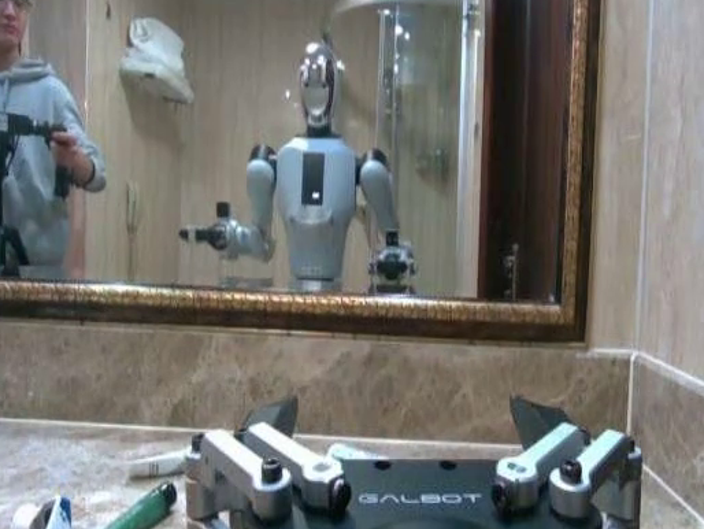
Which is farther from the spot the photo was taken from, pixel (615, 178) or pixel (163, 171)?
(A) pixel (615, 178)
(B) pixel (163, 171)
(B)
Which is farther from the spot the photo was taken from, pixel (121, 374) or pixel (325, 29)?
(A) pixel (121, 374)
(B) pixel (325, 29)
(B)
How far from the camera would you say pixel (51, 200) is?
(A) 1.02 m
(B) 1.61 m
(B)
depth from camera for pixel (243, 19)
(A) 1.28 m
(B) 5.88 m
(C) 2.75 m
(C)
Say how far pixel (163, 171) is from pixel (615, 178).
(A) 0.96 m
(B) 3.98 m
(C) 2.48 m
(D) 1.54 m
(C)
